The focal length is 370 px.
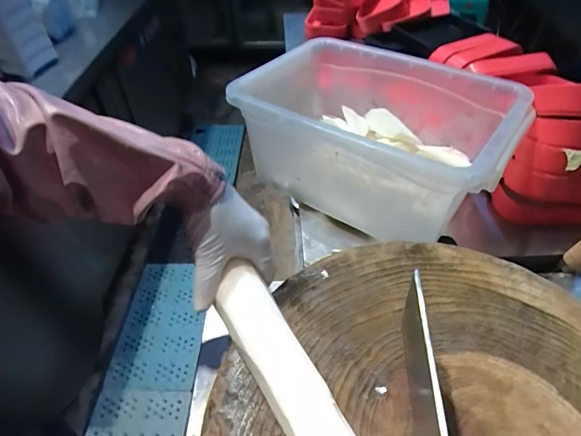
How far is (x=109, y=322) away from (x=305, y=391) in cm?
126.4

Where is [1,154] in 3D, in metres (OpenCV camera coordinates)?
(-0.210, -0.046, 0.269)

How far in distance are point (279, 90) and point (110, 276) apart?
1.154m

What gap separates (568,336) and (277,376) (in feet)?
0.924

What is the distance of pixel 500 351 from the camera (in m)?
0.350

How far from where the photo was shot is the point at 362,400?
32.5 cm

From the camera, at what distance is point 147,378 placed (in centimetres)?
120.7

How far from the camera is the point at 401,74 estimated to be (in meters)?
0.608

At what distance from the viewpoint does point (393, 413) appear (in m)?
0.318

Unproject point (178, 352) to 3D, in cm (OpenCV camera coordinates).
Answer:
(-37.7, 45.5, 124.8)

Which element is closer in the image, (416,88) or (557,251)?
(557,251)

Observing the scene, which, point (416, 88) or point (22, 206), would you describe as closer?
point (22, 206)

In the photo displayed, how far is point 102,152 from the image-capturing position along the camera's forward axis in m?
0.304

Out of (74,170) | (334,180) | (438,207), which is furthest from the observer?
(334,180)

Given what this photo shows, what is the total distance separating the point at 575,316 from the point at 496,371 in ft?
0.357

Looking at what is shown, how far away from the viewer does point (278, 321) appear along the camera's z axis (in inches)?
13.39

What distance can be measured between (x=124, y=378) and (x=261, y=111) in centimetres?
109.3

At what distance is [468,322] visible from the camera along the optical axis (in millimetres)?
371

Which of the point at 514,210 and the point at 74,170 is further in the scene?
the point at 514,210

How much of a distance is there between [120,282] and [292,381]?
1340mm

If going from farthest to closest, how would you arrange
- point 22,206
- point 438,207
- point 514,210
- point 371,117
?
point 371,117 → point 514,210 → point 438,207 → point 22,206

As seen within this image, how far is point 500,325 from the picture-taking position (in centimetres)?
36.8

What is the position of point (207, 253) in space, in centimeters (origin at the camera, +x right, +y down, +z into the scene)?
(-7.9, 3.4, 34.9)
